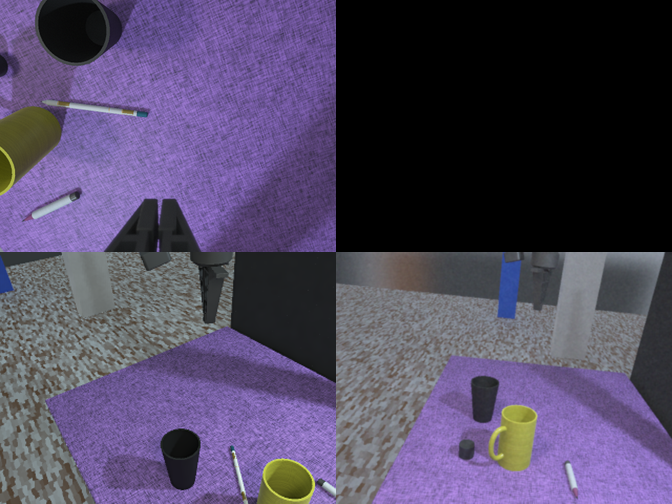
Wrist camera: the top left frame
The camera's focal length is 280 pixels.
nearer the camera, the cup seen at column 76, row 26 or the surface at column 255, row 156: the cup seen at column 76, row 26
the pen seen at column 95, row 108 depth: 38.6 cm
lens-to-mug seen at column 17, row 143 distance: 31.4 cm
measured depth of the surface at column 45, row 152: 36.8 cm
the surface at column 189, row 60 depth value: 36.4 cm
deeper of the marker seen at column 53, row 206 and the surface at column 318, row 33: the marker seen at column 53, row 206
